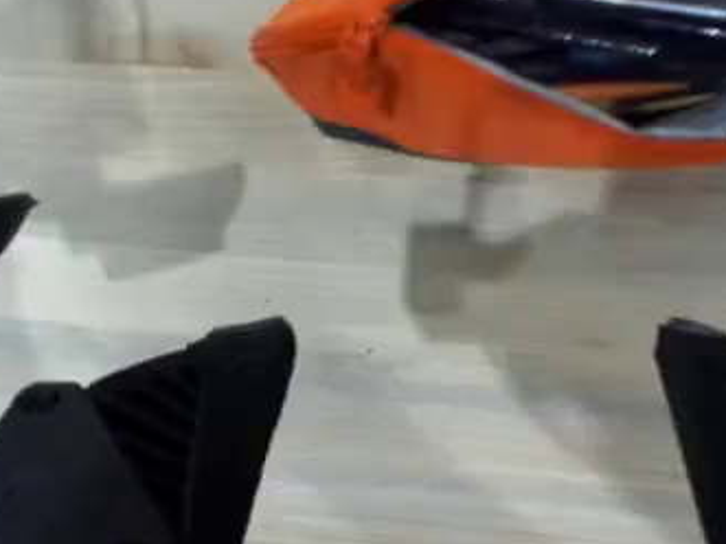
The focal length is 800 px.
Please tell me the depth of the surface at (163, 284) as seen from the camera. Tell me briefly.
The surface at (163, 284) sits about 433 millimeters away.
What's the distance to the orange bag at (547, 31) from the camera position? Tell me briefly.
Depth: 327 millimeters.
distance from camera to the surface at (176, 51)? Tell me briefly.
The surface at (176, 51) sits about 410 millimeters away.
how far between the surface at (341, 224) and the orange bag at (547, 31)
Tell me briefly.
That's roughly 138 millimeters.
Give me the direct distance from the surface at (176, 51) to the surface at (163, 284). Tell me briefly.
I get 117 millimeters.
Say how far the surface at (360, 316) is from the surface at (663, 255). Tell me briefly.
My estimate is 151 millimeters.
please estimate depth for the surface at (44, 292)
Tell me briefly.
It's roughly 453 millimeters from the lens.
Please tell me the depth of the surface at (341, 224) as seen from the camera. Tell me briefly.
Approximately 402 millimeters.
